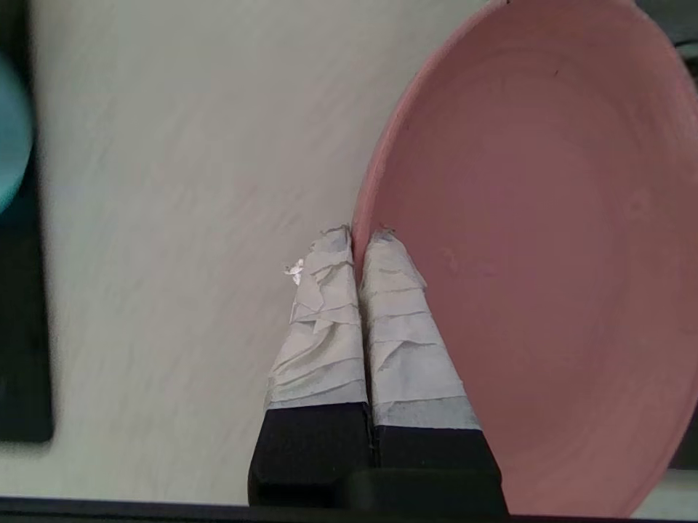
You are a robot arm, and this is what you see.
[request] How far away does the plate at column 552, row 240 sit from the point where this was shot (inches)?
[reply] The camera is 8.0 inches from the plate at column 552, row 240.
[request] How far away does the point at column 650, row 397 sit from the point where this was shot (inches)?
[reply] The camera is 8.3 inches from the point at column 650, row 397.
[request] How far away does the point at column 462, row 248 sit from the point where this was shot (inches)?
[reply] The camera is 7.2 inches from the point at column 462, row 248.
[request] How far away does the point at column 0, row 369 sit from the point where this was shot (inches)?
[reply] The camera is 11.2 inches from the point at column 0, row 369.
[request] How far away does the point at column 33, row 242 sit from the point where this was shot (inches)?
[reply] The camera is 10.9 inches from the point at column 33, row 242.
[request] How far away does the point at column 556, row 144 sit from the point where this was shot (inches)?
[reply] The camera is 7.9 inches from the point at column 556, row 144.
